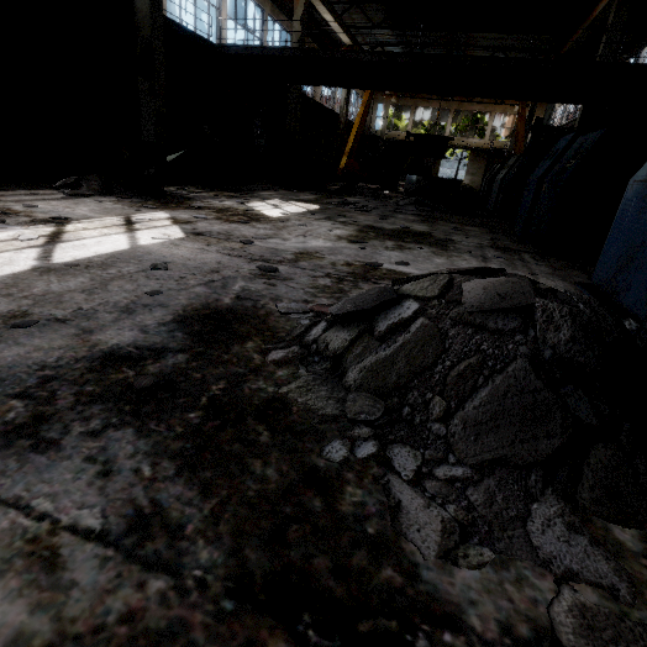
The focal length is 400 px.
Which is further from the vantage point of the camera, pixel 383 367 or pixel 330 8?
pixel 330 8

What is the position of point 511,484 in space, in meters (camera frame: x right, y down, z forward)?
(0.59, 0.51, 1.23)

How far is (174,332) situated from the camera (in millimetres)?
2007

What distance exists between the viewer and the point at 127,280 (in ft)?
8.77

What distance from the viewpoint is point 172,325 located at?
2088 millimetres

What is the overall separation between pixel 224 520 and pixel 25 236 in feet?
11.5

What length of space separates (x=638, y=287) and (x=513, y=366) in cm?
238

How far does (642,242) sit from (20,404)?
4.13 m

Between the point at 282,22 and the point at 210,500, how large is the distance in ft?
89.3

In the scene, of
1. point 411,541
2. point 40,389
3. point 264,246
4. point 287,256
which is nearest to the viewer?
point 411,541

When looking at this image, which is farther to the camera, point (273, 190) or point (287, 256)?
point (273, 190)

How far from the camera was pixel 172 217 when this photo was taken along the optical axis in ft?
17.1

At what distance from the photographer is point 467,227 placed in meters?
8.06

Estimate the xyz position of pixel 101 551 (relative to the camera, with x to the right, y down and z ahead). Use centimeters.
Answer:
(-51, 52, 89)

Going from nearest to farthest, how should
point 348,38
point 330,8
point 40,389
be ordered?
1. point 40,389
2. point 330,8
3. point 348,38

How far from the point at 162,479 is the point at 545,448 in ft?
3.94

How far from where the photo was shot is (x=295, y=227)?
5.60 meters

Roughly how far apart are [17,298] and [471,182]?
48.0 m

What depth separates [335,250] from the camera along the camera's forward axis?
444 centimetres

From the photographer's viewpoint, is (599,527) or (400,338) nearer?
(599,527)

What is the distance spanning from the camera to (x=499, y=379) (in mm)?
1464

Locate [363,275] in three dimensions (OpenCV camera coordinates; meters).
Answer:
(0.36, -0.42, 3.51)

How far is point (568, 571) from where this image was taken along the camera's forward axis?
98cm
